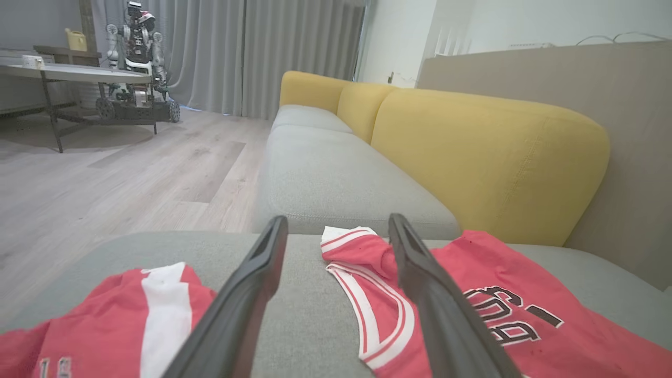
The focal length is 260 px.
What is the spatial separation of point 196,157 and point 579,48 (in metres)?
2.00

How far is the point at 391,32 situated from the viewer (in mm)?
2280

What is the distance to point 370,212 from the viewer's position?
2.122 ft

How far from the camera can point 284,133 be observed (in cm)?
126.4

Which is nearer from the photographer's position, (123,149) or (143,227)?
(143,227)

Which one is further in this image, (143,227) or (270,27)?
(270,27)

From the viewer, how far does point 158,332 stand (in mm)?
211

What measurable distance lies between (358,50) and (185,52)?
7.095 ft

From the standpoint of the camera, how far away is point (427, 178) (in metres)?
0.97

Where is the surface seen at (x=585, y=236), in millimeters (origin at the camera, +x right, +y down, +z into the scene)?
(716, 104, 711)

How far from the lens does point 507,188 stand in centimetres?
64.7

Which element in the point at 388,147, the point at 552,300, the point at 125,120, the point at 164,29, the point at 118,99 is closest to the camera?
the point at 552,300

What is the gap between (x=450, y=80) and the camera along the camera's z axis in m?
1.42

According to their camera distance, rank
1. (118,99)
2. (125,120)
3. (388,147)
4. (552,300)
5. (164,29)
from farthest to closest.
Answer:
(164,29)
(118,99)
(125,120)
(388,147)
(552,300)

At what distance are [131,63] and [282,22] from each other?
179.1cm

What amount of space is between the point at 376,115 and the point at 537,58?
884 millimetres

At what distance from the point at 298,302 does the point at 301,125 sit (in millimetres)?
1383

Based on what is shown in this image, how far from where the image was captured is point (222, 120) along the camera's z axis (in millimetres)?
2953

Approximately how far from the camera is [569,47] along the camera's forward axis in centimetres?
78.4

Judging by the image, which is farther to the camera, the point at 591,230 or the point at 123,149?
the point at 123,149

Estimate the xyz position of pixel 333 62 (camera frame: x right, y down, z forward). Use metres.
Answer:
(-0.036, -1.833, 3.372)

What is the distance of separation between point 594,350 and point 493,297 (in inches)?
4.82

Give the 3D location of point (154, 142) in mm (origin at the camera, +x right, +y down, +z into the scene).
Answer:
(-1357, -438, 1881)
